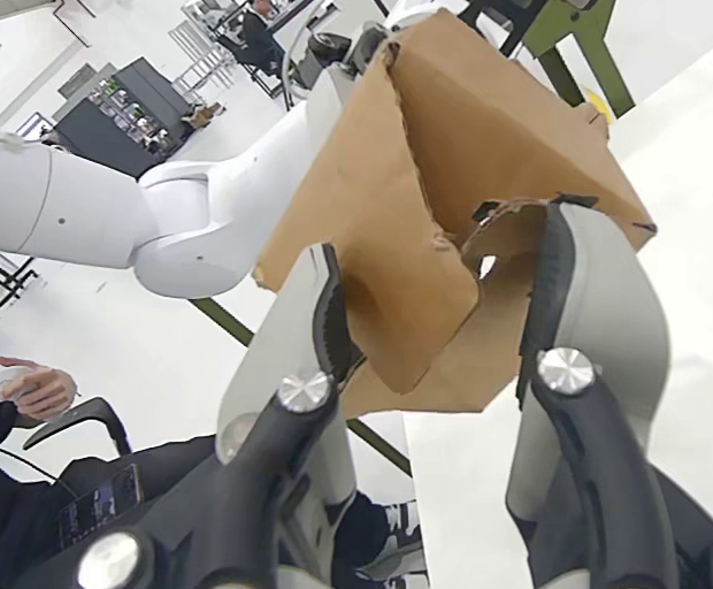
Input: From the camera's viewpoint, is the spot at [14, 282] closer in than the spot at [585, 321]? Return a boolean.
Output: false
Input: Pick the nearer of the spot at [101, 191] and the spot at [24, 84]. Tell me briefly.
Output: The spot at [101, 191].
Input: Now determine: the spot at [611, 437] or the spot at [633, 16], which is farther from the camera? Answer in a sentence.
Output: It would be the spot at [633, 16].
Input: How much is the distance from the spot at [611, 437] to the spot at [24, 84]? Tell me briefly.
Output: Roughly 278.1 inches in a straight line.
